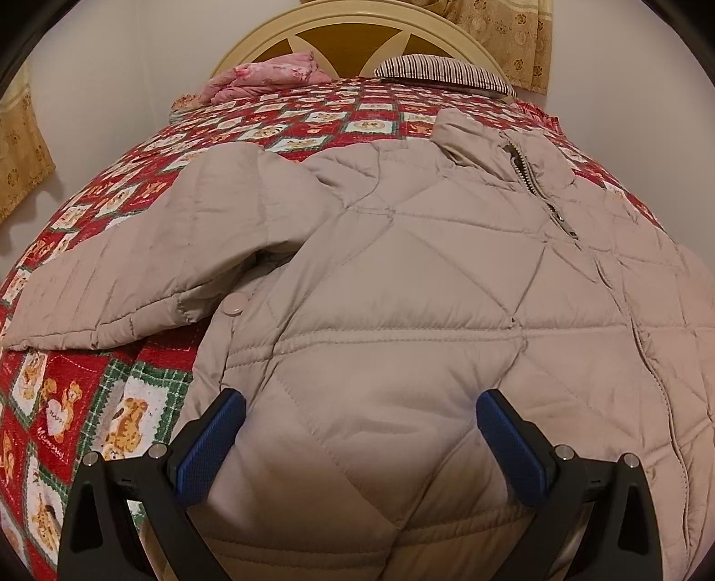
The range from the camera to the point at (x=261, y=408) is 0.088 m.
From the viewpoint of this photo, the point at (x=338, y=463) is 0.072 m away.
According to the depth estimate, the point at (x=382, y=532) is 0.060 m from the camera.
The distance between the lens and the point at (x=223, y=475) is 0.068 m.
